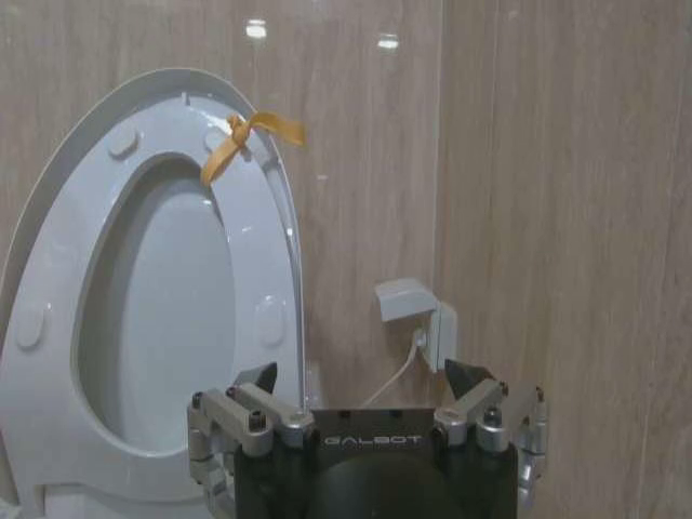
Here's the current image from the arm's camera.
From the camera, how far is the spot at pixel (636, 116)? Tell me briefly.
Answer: It's roughly 305 mm from the lens.
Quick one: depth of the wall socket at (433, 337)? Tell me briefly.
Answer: The depth is 687 mm.
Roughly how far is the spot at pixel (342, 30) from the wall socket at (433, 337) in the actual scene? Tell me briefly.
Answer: Roughly 531 mm.
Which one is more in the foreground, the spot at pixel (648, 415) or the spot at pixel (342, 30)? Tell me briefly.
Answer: The spot at pixel (648, 415) is closer.
